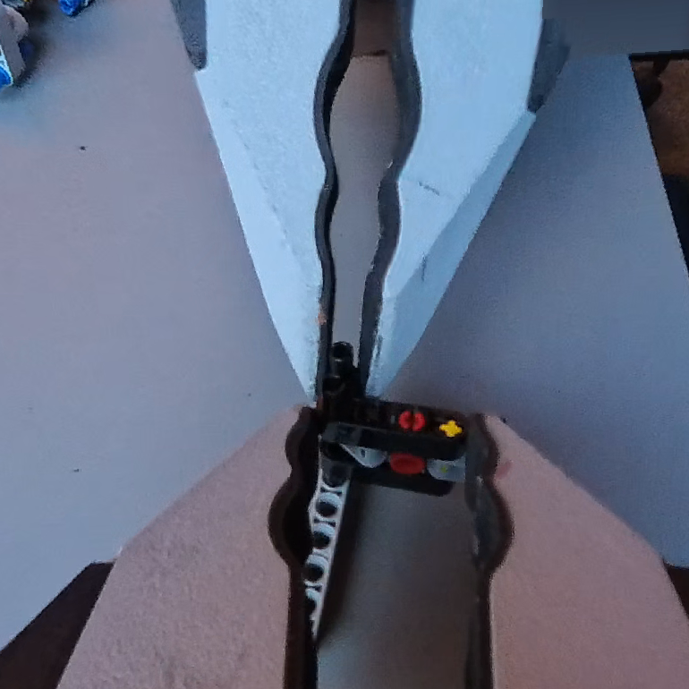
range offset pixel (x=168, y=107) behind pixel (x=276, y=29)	11 cm
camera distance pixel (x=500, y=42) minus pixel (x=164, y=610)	6 cm
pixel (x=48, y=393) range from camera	19 cm
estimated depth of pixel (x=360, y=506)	18 cm
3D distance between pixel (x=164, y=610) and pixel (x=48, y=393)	12 cm
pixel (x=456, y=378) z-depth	20 cm
